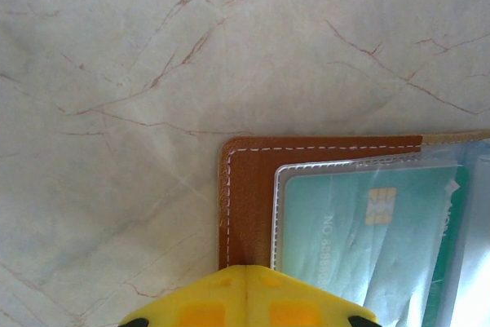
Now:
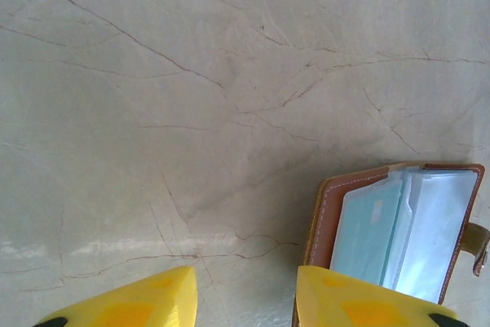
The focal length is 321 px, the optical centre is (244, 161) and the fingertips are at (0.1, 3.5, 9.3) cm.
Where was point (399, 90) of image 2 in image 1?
[412, 6]
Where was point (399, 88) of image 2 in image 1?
[409, 3]
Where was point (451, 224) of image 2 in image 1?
out of view
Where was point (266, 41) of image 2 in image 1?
out of view
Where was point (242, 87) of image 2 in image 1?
[55, 71]
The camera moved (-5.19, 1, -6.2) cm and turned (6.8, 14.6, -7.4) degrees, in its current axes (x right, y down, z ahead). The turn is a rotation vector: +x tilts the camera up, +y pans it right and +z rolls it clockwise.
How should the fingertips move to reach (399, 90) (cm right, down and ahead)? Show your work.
Same point in image 1: (412, 6)
Lens distortion: small
Corrected for the turn = (412, 6) rotated by (-6.8, -14.6, 7.4) degrees = (327, 77)
Shift in x = 327 - 399 = -72 px
Pixels from centre = 327 - 244 = 83 px
Depth = (focal length * move right - pixels from centre * move ahead) / shift = (321 * (-5.19) - 83 * (-6.2)) / (-72) = (-1665.99 - (-514.6)) / (-72) = -1151.39 / (-72) = 16.0 cm
Right of the camera = (x - centre x) * depth / focal length = (399 - 244) * 16.0 / 321 = 7.7 cm
Down from the camera = (y - centre y) * depth / focal length = (90 - 161) * 16.0 / 321 = -3.5 cm
From the fingertips = (right, down, depth) - fingertips = (7.7, -3.5, 16.0) - (0.1, 3.5, 9.3) = (7.6, -7.0, 6.7) cm
Between the fingers? no
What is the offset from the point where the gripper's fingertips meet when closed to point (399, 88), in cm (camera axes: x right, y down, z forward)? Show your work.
Same point in image 1: (409, 3)
Lens distortion: small
Corrected for the turn = (409, 3) rotated by (-6.8, -14.6, 7.4) degrees = (325, 74)
Shift in x = 325 - 399 = -74 px
Pixels from centre = 325 - 244 = 81 px
Depth = (focal length * move right - pixels from centre * move ahead) / shift = (321 * (-5.19) - 81 * (-6.2)) / (-74) = (-1665.99 - (-502.2)) / (-74) = -1163.79 / (-74) = 15.7 cm
Right of the camera = (x - centre x) * depth / focal length = (399 - 244) * 15.7 / 321 = 7.6 cm
Down from the camera = (y - centre y) * depth / focal length = (88 - 161) * 15.7 / 321 = -3.6 cm
From the fingertips = (right, down, depth) - fingertips = (7.6, -3.6, 15.7) - (0.1, 3.5, 9.3) = (7.5, -7.1, 6.4) cm
Between the fingers? no
